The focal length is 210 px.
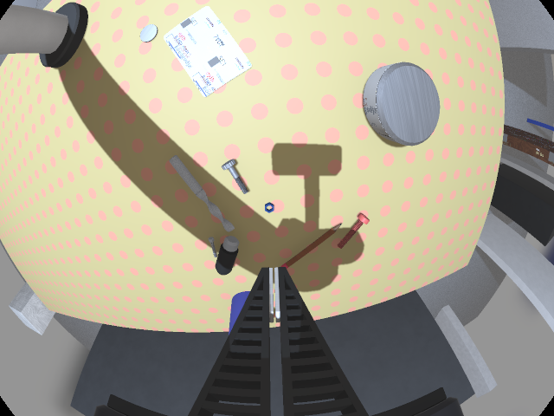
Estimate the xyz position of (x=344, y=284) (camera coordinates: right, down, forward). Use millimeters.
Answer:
(105, 120, 300)

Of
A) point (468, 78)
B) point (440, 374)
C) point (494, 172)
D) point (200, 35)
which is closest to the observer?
point (200, 35)

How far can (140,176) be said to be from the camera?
19.9cm

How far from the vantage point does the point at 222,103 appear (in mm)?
175

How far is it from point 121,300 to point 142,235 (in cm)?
19.8

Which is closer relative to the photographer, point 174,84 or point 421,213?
point 174,84

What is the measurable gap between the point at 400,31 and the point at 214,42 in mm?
198

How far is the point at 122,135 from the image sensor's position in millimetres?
175

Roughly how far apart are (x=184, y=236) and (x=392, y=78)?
28.0 cm

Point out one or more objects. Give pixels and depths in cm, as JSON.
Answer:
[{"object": "nut", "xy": [269, 210], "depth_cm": 22.8}, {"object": "pencil", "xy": [311, 246], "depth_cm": 25.1}, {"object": "bolt", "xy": [235, 174], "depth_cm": 19.8}, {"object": "plug", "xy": [227, 255], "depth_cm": 22.8}, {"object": "card", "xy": [207, 51], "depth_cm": 14.9}]

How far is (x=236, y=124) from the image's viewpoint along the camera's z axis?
0.186 m

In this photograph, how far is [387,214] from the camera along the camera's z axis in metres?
0.246

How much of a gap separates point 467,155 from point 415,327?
540mm

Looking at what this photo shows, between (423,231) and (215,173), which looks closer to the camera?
(215,173)

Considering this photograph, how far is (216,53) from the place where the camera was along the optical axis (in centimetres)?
15.1

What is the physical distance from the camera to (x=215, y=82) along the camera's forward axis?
16.4 centimetres

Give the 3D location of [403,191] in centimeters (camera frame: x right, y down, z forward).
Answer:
(16.2, -2.2, 23.2)

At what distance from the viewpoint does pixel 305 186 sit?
22.1 centimetres
